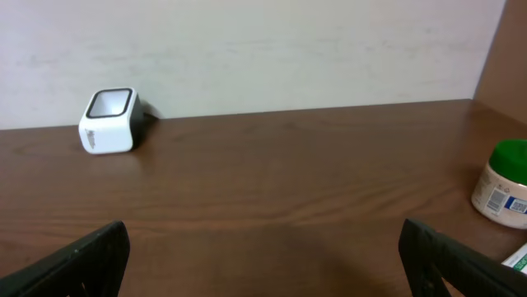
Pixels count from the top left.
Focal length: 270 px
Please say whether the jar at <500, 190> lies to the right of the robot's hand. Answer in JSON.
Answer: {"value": true}
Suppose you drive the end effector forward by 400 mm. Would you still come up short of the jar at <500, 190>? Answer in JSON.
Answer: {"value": false}
